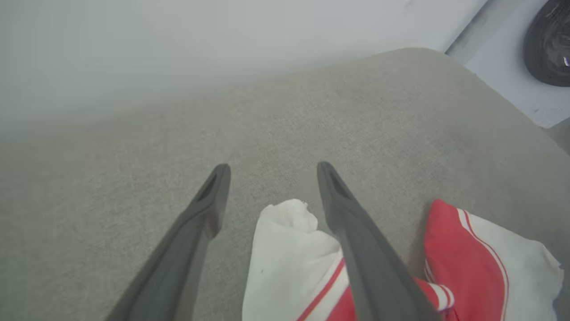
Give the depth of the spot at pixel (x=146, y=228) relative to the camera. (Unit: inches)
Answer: Maybe 7.3 in.
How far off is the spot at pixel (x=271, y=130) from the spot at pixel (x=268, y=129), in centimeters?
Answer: Roughly 0.4 cm.
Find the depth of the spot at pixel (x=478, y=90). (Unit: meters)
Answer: Estimated at 0.424 m.
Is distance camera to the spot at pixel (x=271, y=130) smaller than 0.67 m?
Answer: Yes.
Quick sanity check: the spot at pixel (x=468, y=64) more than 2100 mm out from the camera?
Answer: No.
